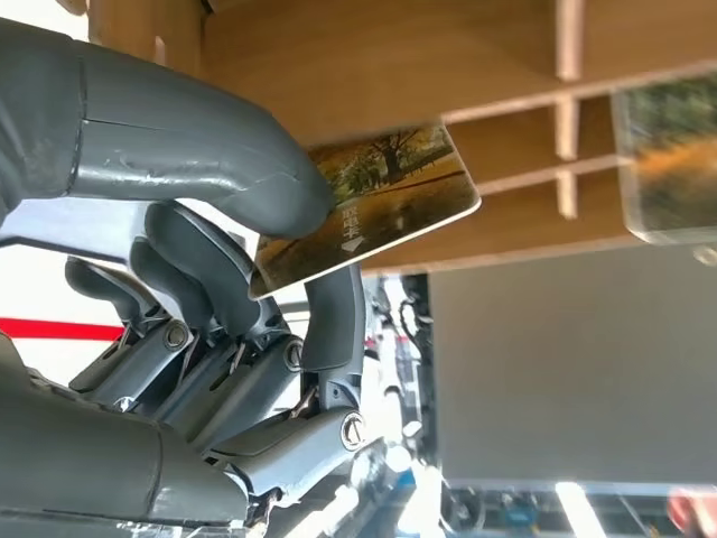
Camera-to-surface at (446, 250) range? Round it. 16cm.
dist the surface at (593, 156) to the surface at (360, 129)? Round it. 6cm.
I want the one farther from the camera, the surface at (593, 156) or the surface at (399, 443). The surface at (399, 443).
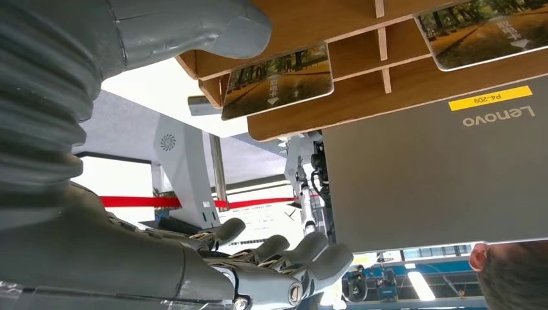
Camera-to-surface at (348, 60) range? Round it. 15cm.
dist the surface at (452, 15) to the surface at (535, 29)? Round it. 3cm.
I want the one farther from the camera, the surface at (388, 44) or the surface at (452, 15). The surface at (388, 44).
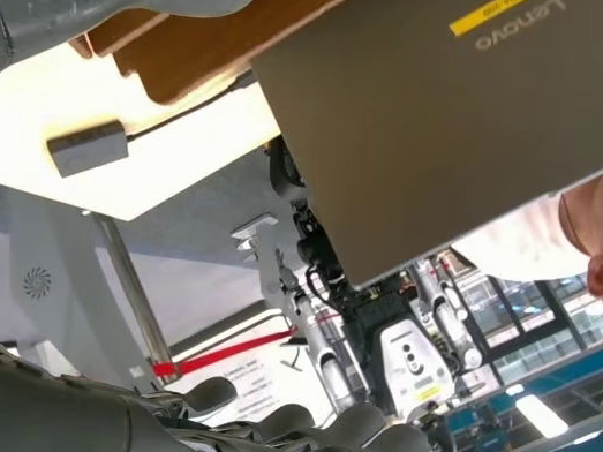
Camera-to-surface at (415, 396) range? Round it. 174cm.
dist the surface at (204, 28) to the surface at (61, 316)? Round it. 124cm.
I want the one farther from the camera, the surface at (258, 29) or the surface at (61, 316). The surface at (61, 316).
